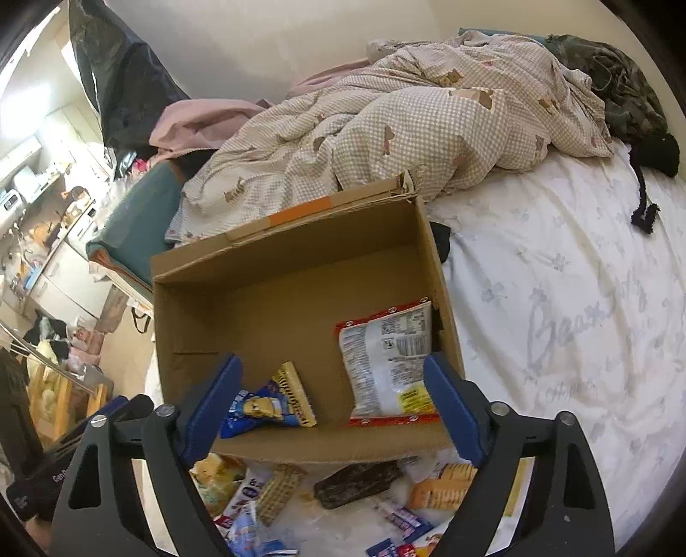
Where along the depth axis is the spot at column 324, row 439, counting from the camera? 20.8 centimetres
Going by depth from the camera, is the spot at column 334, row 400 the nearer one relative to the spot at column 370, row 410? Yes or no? no
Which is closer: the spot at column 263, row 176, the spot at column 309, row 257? the spot at column 309, row 257
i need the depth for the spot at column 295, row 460 17.0 centimetres
